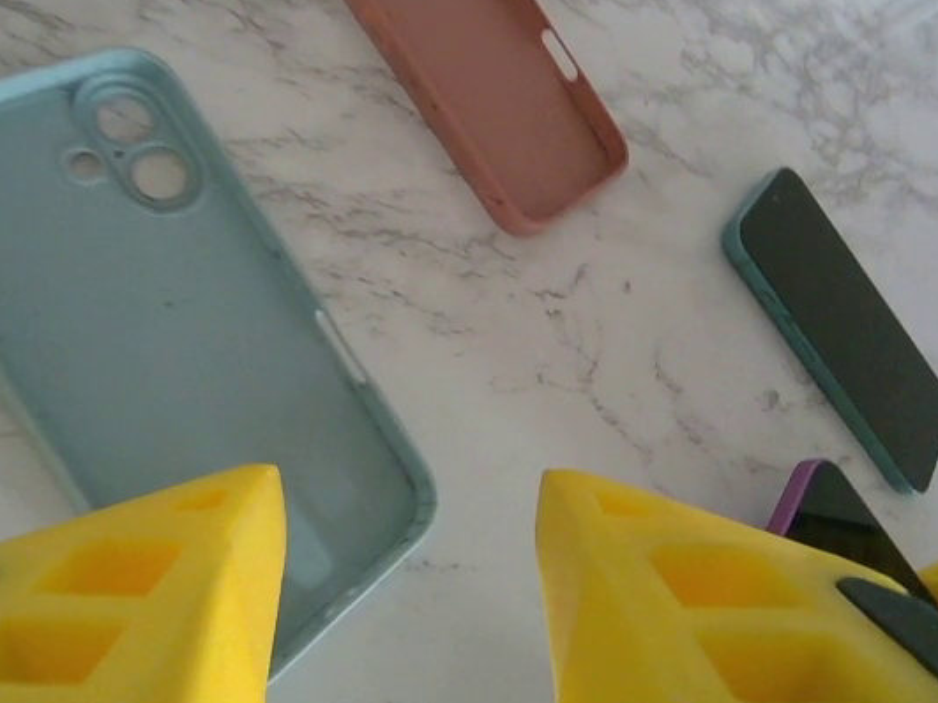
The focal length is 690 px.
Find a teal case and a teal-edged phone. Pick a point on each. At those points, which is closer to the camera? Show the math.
Teal case: pixel (142, 311), depth ≈ 16.9 cm
Teal-edged phone: pixel (841, 329), depth ≈ 30.1 cm
Comparison: 16.9 < 30.1
Closer: teal case
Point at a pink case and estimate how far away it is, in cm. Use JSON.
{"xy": [454, 34], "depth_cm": 25.3}
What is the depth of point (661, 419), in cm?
24.4
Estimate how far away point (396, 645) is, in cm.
17.4
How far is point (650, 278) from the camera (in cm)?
26.6
